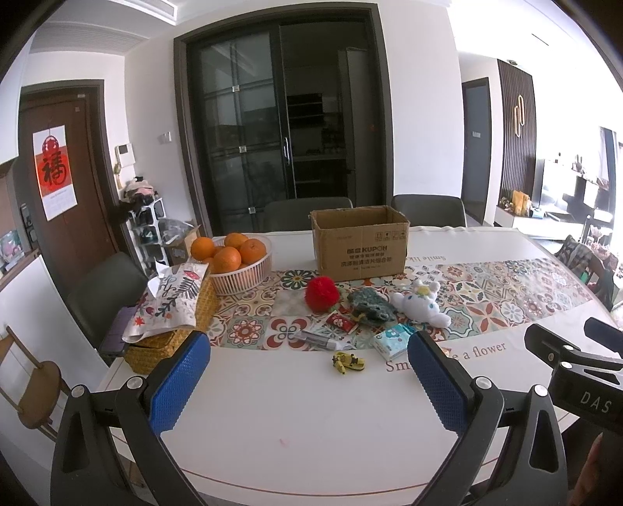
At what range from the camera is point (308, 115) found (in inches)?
62.98

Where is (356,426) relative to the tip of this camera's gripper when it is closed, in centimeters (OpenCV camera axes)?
(7.1, 20.5, 16.1)

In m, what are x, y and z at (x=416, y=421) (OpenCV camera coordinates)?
(0.162, 0.238, 0.279)

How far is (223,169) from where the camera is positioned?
1.72 meters

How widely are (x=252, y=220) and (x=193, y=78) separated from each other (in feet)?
4.40

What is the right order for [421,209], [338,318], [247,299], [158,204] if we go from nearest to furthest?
[338,318] → [247,299] → [421,209] → [158,204]

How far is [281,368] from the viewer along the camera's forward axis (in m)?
0.40

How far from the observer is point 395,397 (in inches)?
12.82

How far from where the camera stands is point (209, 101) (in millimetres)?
1421

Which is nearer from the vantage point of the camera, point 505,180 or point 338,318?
point 338,318

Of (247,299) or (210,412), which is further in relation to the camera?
(247,299)

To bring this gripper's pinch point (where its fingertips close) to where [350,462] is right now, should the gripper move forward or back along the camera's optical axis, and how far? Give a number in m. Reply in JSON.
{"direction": "forward", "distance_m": 0.110}

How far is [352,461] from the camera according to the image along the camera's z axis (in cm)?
24.3

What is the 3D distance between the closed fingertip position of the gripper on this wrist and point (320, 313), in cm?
40.0

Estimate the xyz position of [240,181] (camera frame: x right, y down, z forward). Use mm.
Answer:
(-545, -662, 1763)

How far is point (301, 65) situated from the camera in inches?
53.90

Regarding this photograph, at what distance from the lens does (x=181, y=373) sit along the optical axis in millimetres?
80

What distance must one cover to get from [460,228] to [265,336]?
0.88 m

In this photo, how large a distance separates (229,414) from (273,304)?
0.29 metres

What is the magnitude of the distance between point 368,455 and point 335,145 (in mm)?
1912

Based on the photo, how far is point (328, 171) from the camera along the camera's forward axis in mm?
1850

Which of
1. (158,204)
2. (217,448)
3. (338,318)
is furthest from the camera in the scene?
(158,204)

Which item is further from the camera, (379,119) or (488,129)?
(488,129)

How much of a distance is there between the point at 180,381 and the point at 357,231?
50.7 cm

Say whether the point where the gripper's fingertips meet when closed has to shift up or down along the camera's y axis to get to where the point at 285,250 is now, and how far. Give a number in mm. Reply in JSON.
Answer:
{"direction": "up", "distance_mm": 83}

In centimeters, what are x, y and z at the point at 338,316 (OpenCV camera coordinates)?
(6.2, 10.6, 48.5)

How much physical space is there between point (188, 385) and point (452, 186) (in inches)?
78.11
